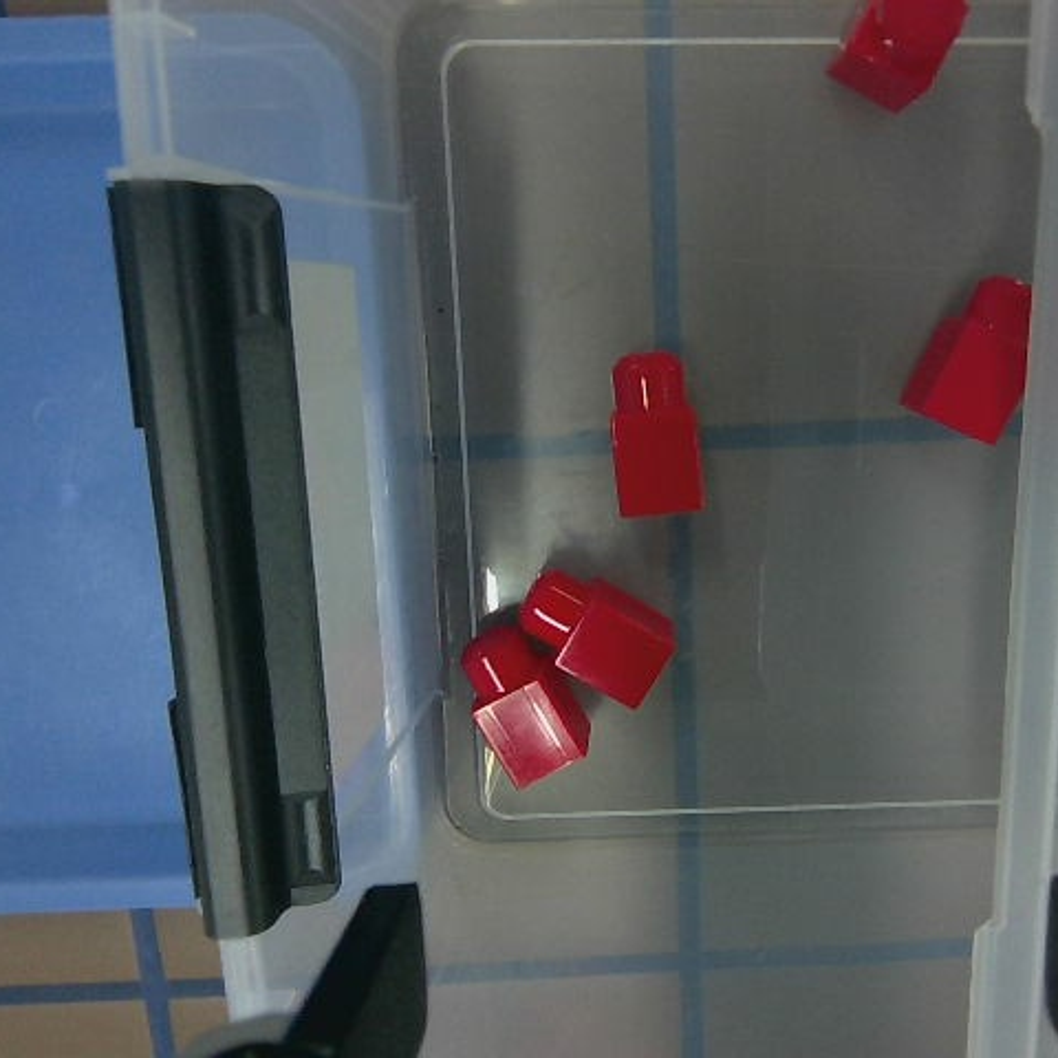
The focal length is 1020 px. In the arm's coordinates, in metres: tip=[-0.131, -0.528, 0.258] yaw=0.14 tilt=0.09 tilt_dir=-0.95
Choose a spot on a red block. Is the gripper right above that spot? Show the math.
Red block: pixel (616, 644)
Spot straight below the gripper: (658, 555)
Gap right in the picture: about -0.018 m
Gap up in the picture: about -0.026 m
Picture right, in the arm's axes = (cos(yaw), sin(yaw)) = (cos(0.14), sin(0.14)) = (0.990, 0.140)
Picture up, in the arm's axes = (-sin(yaw), cos(yaw)) = (-0.140, 0.990)
Move = gap right * picture right + gap up * picture up = -0.018 * (0.990, 0.140) + (-0.026) * (-0.140, 0.990) = (-0.014, -0.028) m
New position = tip + move = (-0.131, -0.528) + (-0.014, -0.028) = (-0.145, -0.556) m
Length of the move = sqrt((-0.014)^2 + (-0.028)^2) = 0.031 m
Lined up (within 0.02 m)? 0.031 >= 0.02, so no
